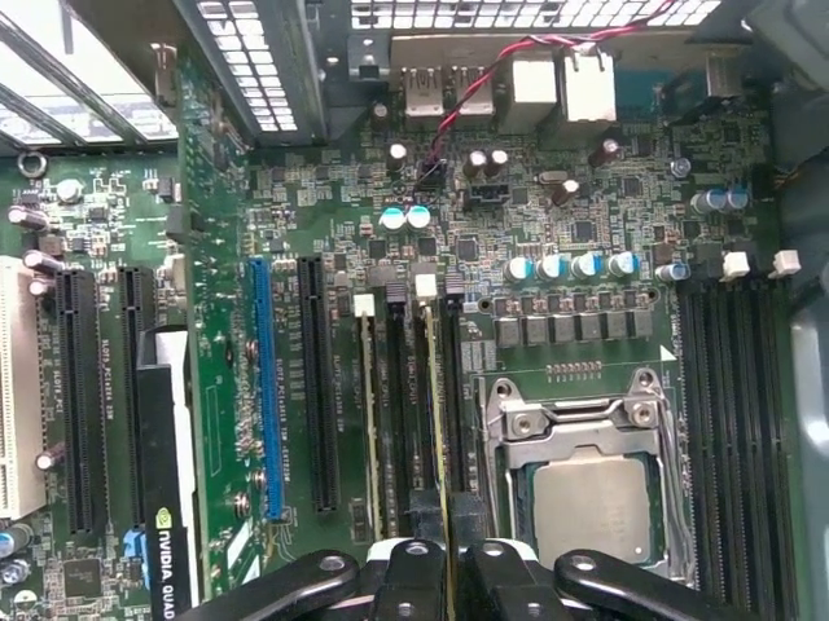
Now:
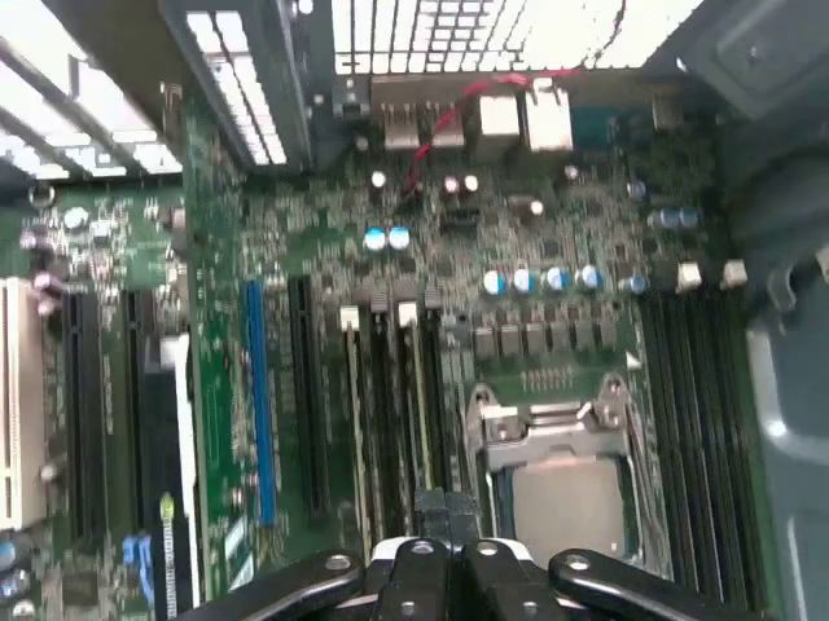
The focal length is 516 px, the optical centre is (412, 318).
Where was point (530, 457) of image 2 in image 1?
[553, 454]
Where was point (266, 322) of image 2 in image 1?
[273, 305]
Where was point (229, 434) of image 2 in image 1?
[233, 434]
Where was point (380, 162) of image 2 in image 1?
[399, 131]
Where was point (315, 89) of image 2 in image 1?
[328, 48]
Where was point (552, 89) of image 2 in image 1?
[595, 52]
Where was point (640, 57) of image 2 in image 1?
[699, 13]
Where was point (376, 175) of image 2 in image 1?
[395, 146]
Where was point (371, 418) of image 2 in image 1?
[385, 410]
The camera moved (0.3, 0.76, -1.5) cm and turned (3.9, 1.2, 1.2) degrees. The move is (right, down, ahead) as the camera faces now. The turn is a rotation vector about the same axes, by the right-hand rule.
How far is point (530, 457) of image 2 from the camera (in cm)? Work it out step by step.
Same point in image 1: (553, 454)
Lens distortion: small
Corrected for the turn = (553, 454) rotated by (-3.9, -1.2, -1.2) degrees = (547, 488)
Disparity in y = 488 − 457 = 31 px
Pixels from centre = 488 − 318 = 170 px
Depth = (focal length × move down − pixels from centre × move ahead) ÷ disparity = (516 × 0.76 − 170 × (-1.5)) ÷ 31 = (392.16 − (-255)) ÷ 31 = 647.16 ÷ 31 = 20.9 cm
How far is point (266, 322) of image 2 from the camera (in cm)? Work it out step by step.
Same point in image 1: (273, 305)
Lens distortion: small
Corrected for the turn = (273, 305) rotated by (-3.9, -1.2, -1.2) degrees = (261, 343)
Disparity in y = 343 − 322 = 21 px
Pixels from centre = 343 − 318 = 25 px
Depth = (focal length × move down − pixels from centre × move ahead) ÷ disparity = (516 × 0.76 − 25 × (-1.5)) ÷ 21 = (392.16 − (-37.5)) ÷ 21 = 429.66 ÷ 21 = 20.5 cm
